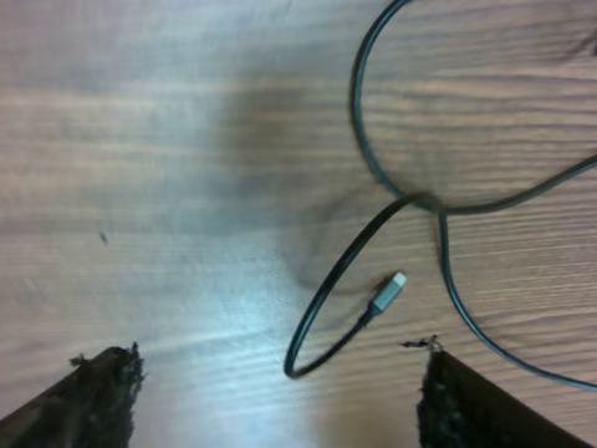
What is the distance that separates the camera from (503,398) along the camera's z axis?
70 millimetres

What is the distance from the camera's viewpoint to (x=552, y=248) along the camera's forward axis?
27.4 cm

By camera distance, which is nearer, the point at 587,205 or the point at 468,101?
the point at 468,101

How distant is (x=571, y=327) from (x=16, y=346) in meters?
0.40

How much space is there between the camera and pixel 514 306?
0.29 meters

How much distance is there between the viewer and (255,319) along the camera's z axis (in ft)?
0.90

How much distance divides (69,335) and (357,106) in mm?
239

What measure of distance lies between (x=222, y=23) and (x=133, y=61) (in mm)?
51

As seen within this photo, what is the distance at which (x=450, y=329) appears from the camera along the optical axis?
0.29m

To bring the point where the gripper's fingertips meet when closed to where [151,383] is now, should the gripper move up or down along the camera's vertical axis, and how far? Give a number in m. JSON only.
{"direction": "down", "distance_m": 0.082}

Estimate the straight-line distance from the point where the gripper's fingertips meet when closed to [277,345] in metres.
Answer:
0.20

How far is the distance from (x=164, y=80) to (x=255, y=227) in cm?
9.8

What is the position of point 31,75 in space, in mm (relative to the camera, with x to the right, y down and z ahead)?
(-140, -78, 205)

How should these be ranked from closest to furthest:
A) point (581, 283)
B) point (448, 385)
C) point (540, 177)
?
point (448, 385) → point (540, 177) → point (581, 283)

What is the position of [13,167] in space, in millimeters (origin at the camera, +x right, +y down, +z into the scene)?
(-162, -32, 222)

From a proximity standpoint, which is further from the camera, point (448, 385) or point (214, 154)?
point (214, 154)

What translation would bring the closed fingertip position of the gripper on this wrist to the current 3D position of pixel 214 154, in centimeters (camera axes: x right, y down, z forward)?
(-4.5, -7.4, 13.5)

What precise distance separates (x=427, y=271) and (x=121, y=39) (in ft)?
0.75

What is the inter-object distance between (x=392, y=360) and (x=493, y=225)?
119mm

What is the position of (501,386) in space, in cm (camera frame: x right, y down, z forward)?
(15.8, 12.7, 31.9)

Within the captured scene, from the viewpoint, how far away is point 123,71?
0.21 meters

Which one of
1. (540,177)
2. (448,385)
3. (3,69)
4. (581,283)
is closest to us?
(448,385)

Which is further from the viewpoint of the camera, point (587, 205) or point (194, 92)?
point (587, 205)

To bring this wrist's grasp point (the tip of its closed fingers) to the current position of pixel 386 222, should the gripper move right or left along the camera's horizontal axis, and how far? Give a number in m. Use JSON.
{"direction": "right", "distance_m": 0.058}

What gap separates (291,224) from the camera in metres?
0.25

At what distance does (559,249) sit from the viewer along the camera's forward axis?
27.5 centimetres

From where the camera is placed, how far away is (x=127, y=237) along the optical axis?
0.24 metres
